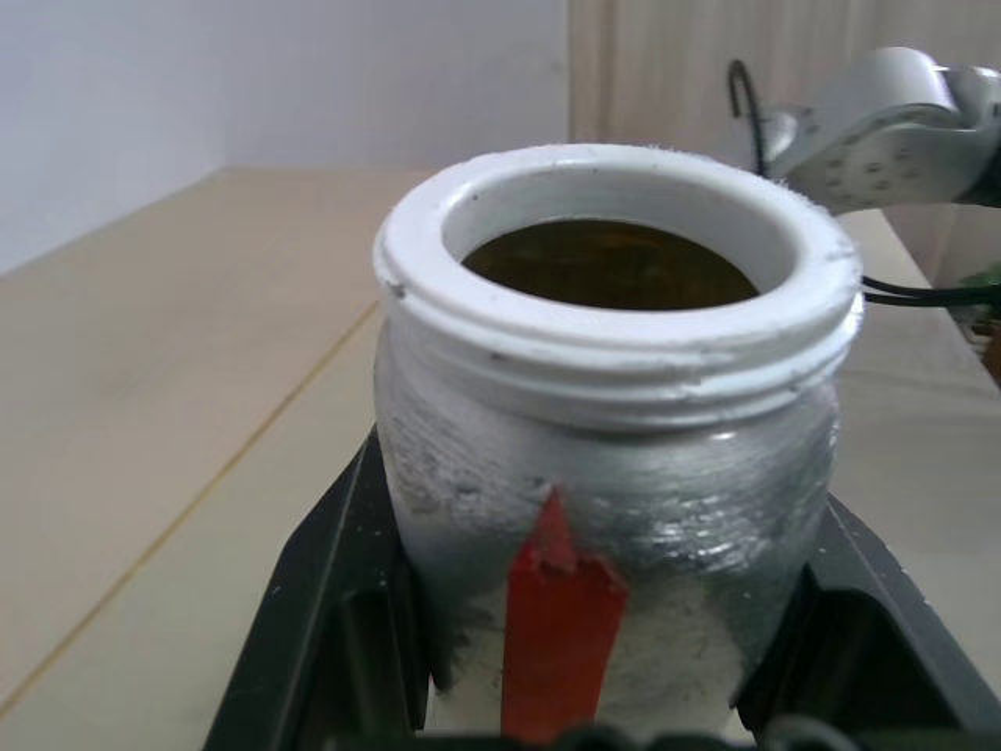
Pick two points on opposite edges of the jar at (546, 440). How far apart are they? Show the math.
Actual size ≈ 4.3 cm
Endpoints: (380, 440), (834, 440)
Size in the image = 834 - 380 = 454 px
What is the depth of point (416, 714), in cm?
6.6
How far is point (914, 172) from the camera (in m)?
0.28
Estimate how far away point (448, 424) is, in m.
0.06
